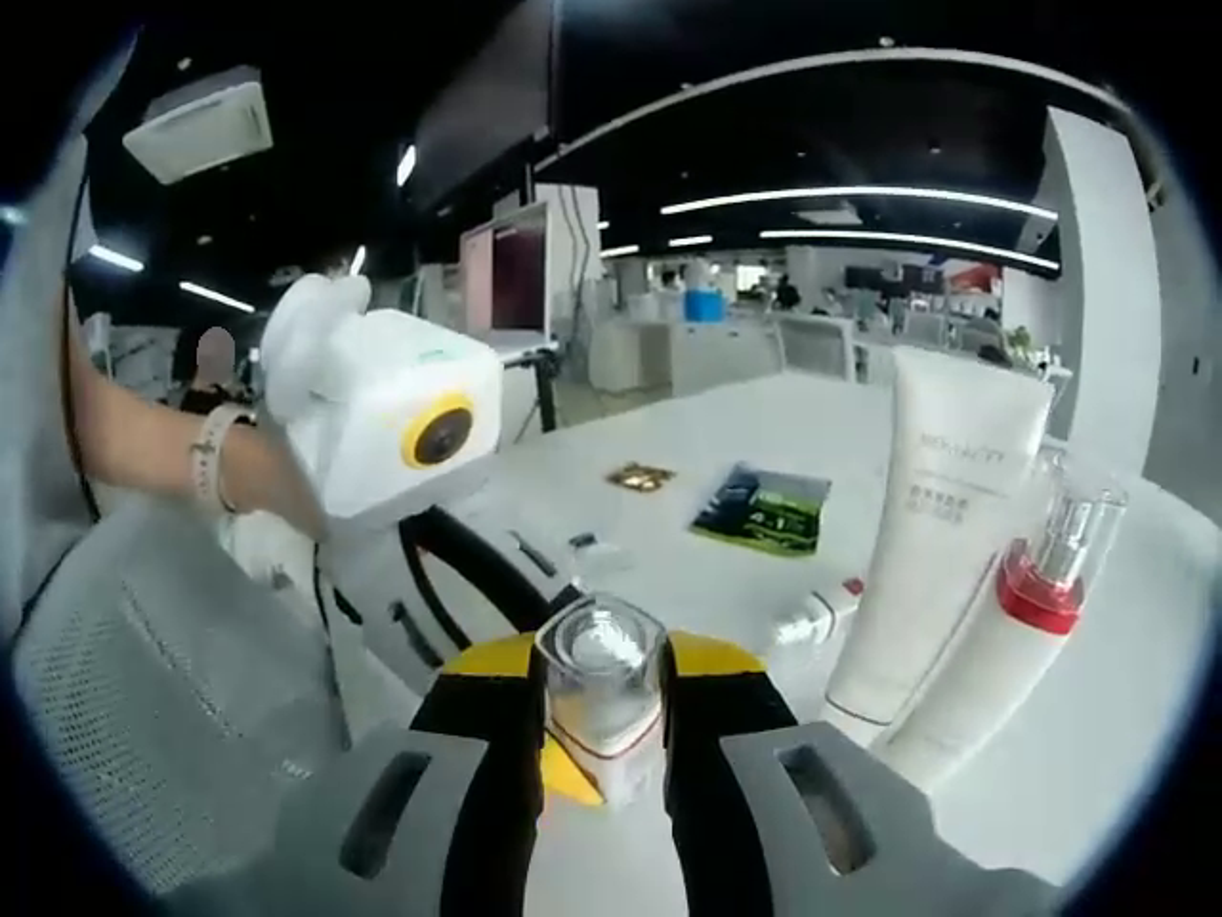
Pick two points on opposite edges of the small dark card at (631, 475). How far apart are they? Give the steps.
Actual size ≈ 6.6 cm
Endpoints: (612, 472), (665, 483)
Size in the image = √((665 − 612)² + (483 − 472)²) = 54 px
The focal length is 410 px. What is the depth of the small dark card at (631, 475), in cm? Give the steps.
Depth = focal length × actual size / size in the image = 410 × 6.6 / 54 = 50.1 cm
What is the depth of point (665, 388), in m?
3.593
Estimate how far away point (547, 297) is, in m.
0.597
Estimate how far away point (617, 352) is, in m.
3.600
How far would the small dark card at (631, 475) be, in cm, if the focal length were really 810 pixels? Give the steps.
Depth = focal length × actual size / size in the image = 810 × 6.6 / 54 = 99.0 cm
